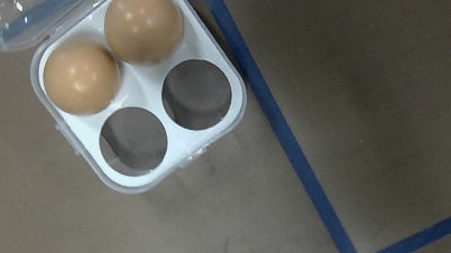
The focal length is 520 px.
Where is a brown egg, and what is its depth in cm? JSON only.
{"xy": [143, 22], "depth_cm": 26.6}
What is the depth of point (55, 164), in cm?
34.2
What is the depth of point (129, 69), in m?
0.297
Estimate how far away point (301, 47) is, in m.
0.317
